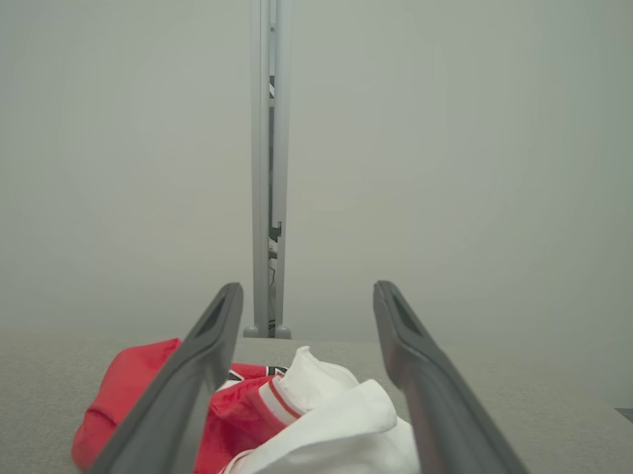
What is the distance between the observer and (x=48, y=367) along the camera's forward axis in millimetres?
365

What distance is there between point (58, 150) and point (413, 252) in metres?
0.779

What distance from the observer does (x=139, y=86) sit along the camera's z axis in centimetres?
62.0

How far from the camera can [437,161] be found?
66.1 cm

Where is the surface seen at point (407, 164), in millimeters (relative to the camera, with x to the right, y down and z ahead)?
(184, -146, 665)

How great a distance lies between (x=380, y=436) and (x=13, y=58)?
2.919 feet

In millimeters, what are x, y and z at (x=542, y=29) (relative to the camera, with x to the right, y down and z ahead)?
(422, -388, 601)

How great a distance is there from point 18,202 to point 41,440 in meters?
0.638

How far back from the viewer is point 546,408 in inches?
13.87

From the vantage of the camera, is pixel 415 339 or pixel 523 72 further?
pixel 523 72

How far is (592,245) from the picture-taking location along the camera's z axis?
2.228ft

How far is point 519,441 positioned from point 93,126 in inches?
32.91

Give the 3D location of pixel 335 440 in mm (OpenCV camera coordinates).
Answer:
(11, 121, 192)

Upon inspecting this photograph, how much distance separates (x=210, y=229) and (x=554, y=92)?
0.739 m

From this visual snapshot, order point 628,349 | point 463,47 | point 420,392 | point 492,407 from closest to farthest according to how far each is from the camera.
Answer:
point 420,392
point 492,407
point 463,47
point 628,349

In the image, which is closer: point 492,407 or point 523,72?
point 492,407

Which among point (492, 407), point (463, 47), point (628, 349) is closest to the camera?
point (492, 407)

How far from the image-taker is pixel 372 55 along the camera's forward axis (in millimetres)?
623

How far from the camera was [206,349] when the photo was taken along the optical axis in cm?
7.6

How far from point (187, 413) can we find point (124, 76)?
2.441 feet

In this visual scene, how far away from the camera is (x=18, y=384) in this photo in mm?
328

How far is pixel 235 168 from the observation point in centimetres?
66.7

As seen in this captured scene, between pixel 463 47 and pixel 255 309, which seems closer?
pixel 463 47
